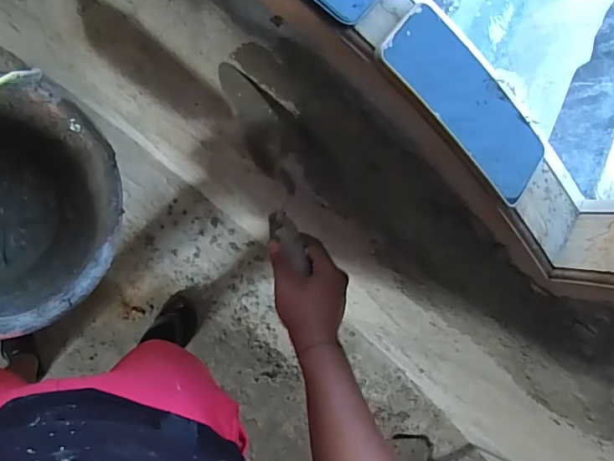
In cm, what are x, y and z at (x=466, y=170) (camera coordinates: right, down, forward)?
(13.3, -5.3, 41.1)

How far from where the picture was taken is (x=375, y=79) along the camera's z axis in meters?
0.395

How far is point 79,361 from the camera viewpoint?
3.936ft

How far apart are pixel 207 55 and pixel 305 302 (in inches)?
11.51

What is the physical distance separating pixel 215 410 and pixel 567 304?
0.404 meters

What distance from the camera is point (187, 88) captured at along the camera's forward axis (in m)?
0.681

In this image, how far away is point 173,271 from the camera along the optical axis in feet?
4.259

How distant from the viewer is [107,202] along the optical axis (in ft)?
1.718

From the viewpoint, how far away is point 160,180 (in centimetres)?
124.3

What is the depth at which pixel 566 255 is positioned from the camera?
440 millimetres

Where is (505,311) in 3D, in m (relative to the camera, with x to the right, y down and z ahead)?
(0.243, 0.084, 0.587)

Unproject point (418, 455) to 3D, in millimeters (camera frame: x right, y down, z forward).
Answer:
(387, 686, 1520)

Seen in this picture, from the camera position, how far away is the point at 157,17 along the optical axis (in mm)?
523

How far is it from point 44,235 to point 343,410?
43.9cm

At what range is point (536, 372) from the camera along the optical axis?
0.664m
